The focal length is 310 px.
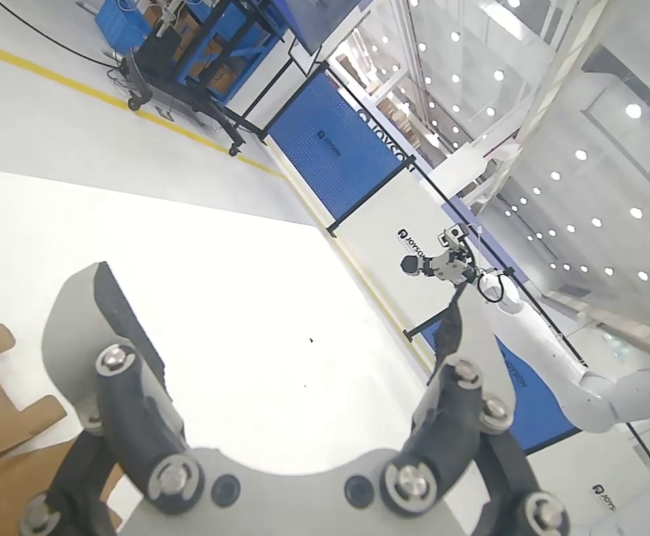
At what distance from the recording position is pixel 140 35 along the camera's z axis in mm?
2185

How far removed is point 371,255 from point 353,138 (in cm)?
131.9

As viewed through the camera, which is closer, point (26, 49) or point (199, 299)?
point (199, 299)

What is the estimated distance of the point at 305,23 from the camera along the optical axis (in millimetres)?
2325

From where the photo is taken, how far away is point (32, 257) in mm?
233

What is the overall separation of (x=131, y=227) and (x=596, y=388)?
2.875ft

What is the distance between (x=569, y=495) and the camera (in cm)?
291.6

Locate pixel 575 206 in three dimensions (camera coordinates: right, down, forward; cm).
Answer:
(471.0, -116.1, 607.7)

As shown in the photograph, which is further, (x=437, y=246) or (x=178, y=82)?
(x=437, y=246)

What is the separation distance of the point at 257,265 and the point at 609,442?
3892 millimetres

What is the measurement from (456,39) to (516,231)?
3.91 meters

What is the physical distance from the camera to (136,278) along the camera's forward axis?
1.036 ft

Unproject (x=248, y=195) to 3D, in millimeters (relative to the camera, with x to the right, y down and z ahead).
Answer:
(-609, -579, 2449)

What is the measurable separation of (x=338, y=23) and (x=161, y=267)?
2.97m

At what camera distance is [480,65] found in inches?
205.47

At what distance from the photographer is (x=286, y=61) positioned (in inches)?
122.50

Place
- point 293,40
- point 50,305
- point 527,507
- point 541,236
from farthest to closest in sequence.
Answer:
point 541,236 → point 293,40 → point 50,305 → point 527,507

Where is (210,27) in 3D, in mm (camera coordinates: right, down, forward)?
(-798, -1691, 2081)

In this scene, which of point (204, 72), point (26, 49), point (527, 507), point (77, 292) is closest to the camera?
point (527, 507)

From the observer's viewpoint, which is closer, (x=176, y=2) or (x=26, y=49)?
(x=26, y=49)

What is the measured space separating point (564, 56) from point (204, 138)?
453.0 cm

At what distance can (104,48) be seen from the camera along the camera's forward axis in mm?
2048

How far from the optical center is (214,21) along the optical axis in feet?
6.74
